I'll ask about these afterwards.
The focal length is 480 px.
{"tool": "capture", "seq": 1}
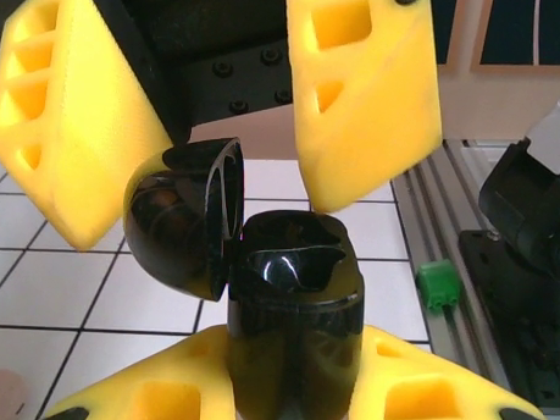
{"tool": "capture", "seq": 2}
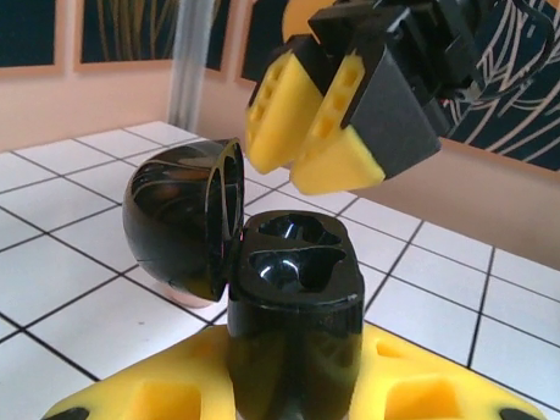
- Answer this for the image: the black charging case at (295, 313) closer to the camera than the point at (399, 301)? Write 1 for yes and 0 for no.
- 1
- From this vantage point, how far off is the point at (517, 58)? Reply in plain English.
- Roughly 64.8 cm from the viewpoint.
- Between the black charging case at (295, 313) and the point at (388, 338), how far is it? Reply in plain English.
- Roughly 2.7 cm.
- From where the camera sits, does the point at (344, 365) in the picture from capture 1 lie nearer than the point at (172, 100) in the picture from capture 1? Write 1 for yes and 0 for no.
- 1
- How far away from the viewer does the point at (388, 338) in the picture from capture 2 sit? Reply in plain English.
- Close to 8.4 cm.
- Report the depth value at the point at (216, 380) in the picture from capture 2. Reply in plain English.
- It's 7.2 cm away.
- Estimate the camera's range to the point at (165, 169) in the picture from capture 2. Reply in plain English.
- 7.6 cm, roughly.
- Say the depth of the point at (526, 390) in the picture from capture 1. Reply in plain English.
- 36.6 cm from the camera.
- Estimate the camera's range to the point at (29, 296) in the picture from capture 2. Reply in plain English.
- Roughly 39.2 cm.
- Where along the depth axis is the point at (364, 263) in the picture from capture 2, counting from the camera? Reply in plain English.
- Close to 55.4 cm.
